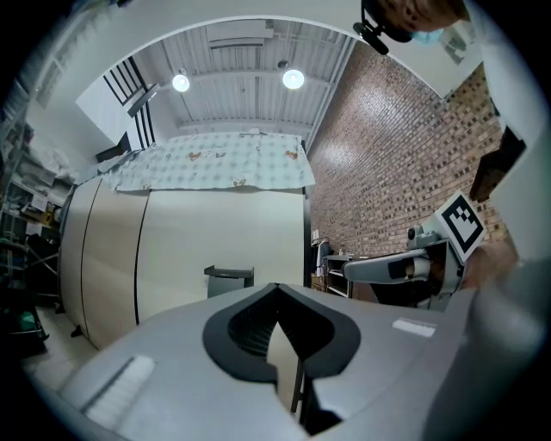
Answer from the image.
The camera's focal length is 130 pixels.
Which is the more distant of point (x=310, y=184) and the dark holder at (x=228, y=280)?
point (x=310, y=184)
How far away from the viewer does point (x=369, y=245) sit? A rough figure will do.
approx. 75 inches
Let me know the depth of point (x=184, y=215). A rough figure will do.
approx. 23 inches
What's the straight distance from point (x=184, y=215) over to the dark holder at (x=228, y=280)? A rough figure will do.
approx. 16 inches
